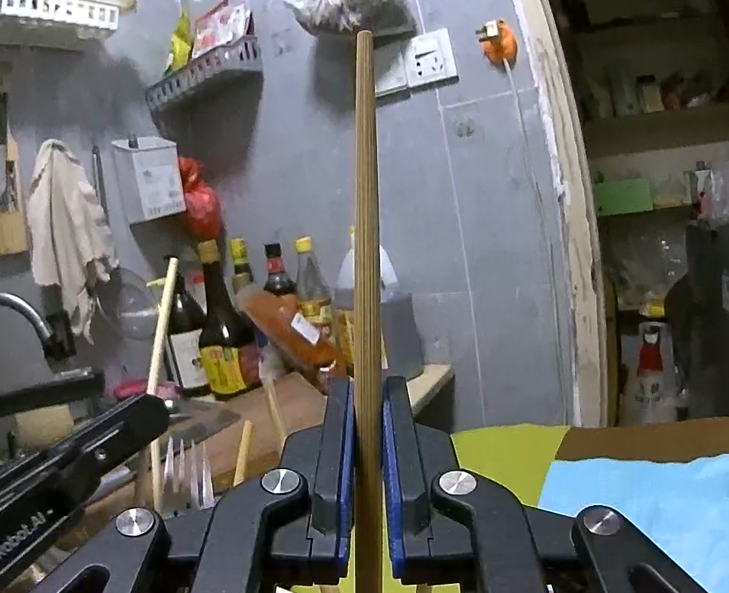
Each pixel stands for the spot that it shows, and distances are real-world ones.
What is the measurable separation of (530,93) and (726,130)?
1476mm

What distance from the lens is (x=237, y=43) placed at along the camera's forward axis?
2.525 feet

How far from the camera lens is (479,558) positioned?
63mm

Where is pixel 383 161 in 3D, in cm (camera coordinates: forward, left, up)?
(76.2, -3.2, 22.4)

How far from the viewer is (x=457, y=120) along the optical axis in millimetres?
686

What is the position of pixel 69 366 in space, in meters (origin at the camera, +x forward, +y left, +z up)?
(0.694, 0.511, -0.129)

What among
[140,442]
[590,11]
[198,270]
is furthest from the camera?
[590,11]

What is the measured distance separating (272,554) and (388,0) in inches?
29.81

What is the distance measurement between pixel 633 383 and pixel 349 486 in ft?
5.734

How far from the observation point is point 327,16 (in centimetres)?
65.0

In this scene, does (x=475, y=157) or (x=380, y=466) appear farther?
(x=475, y=157)

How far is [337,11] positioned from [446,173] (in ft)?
1.042

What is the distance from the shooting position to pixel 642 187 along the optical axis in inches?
59.80

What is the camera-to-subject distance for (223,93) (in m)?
0.898

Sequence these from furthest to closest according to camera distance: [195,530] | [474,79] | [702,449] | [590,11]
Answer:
[590,11], [474,79], [702,449], [195,530]

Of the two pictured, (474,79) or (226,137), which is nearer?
(474,79)

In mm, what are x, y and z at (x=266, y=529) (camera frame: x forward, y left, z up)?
(71, 16, -39)

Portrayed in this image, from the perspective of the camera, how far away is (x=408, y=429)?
0.324 feet

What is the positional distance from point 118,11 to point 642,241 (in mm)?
1868

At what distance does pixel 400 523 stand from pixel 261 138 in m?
0.896

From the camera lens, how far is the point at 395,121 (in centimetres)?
73.5

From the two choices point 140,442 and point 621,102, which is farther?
point 621,102

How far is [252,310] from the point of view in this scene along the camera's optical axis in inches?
26.92
